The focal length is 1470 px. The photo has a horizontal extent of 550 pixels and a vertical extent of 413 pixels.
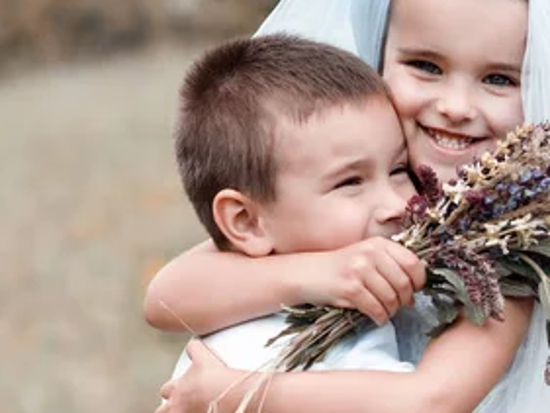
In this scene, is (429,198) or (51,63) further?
(51,63)

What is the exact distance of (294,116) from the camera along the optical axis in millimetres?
2211

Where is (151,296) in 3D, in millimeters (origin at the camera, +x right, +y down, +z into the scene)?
(-200, 146, 2394)

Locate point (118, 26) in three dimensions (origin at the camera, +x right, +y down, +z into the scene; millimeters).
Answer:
(-2124, -2443, 19985)

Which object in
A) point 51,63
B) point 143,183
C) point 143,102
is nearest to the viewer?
point 143,183

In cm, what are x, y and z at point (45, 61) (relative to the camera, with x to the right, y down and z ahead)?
(-294, -186, 1896)

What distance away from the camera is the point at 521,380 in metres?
2.32

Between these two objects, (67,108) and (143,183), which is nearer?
(143,183)

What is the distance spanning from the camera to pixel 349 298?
210 cm

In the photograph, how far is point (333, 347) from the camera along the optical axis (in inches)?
86.7

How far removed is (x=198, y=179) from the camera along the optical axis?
231 centimetres

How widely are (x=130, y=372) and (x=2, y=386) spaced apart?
21.5 inches

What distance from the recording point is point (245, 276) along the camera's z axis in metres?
2.25

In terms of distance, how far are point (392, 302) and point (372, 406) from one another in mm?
148

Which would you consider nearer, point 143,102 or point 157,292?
point 157,292

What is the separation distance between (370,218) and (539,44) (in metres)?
0.39

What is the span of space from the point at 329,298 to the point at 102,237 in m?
5.74

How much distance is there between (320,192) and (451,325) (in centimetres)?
28

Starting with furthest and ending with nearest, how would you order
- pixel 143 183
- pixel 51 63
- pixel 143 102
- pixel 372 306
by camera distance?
pixel 51 63 → pixel 143 102 → pixel 143 183 → pixel 372 306

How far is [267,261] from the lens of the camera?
7.31 ft

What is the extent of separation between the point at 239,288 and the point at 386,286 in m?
0.28

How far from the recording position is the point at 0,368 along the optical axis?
6.28 metres

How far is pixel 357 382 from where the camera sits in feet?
6.87
